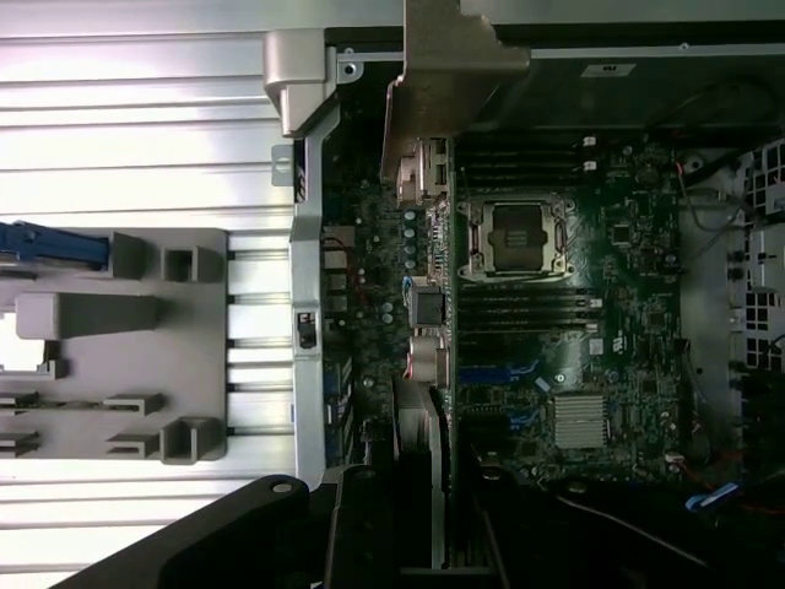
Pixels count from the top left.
[request] width of the silver bracket near (301, 66), in centimetres? Return JSON.
[reply] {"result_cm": 4.1}
[request] What's the depth of the silver bracket near (301, 66) in this frame, in centimetres? Return JSON.
[reply] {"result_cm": 26.6}
[request] Estimate the actual length of the silver bracket near (301, 66). I need it in centimetres. Return JSON.
[reply] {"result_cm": 5.7}
[request] Find the depth of the CPU socket near (516, 232). I need it in centimetres. Return JSON.
[reply] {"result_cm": 41.3}
